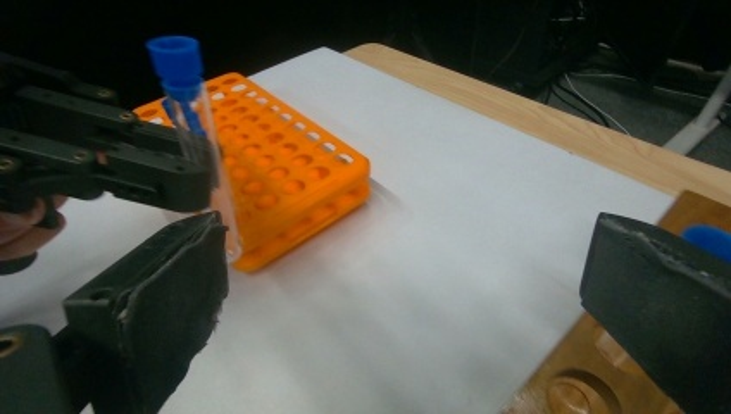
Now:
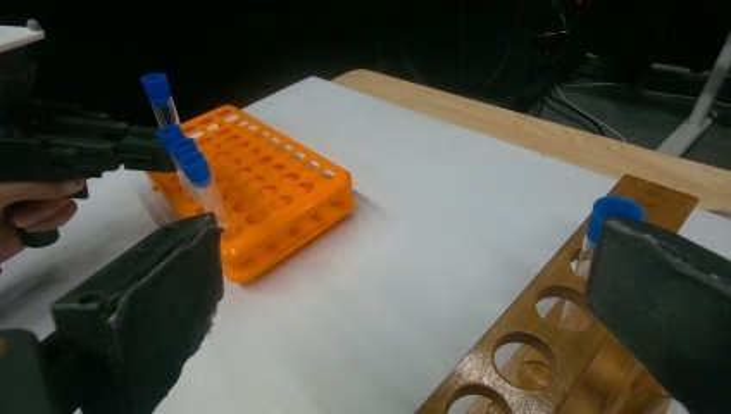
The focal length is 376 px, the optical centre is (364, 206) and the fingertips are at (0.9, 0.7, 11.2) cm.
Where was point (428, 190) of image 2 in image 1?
[448, 183]
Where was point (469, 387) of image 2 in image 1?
out of view
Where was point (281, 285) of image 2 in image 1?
[290, 277]
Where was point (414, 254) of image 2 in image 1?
[432, 252]
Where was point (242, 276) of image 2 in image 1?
[249, 265]
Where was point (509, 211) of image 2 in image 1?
[535, 212]
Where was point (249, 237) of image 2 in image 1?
[258, 224]
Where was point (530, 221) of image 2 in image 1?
[557, 225]
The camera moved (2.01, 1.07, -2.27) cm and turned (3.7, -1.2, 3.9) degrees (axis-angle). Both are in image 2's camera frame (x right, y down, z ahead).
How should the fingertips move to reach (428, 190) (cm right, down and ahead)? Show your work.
Match in image 1: (448, 183)
Lens distortion: small
Without the rotation = (448, 183) rotated by (-3.7, 1.2, -3.9) degrees = (455, 201)
Shift in x = 455 - 428 = 27 px
Pixels from centre = 455 - 364 = 91 px
Depth = (focal length * move right - pixels from centre * move ahead) / shift = (376 * 2.01 - 91 * (-2.27)) / 27 = (755.76 - (-206.57)) / 27 = 962.33 / 27 = 35.6 cm
Right of the camera = (x - centre x) * depth / focal length = (428 - 364) * 35.6 / 376 = 6.1 cm
Down from the camera = (y - centre y) * depth / focal length = (190 - 206) * 35.6 / 376 = -1.5 cm
From the fingertips = (right, down, depth) - fingertips = (6.1, -1.5, 35.6) - (0.9, 0.7, 11.2) = (5.2, -2.2, 24.4) cm
Between the fingers? no
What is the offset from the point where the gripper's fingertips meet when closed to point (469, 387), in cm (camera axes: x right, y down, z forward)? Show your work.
Match in image 1: out of view, so can't triangulate
Depth: about 13.9 cm
Right of the camera = (x - centre x) * depth / focal length = (469 - 364) * 13.9 / 376 = 3.9 cm
Down from the camera = (y - centre y) * depth / focal length = (387 - 206) * 13.9 / 376 = 6.7 cm
From the fingertips = (right, down, depth) - fingertips = (3.9, 6.7, 13.9) - (0.9, 0.7, 11.2) = (3.0, 6.0, 2.7) cm
Between the fingers? no
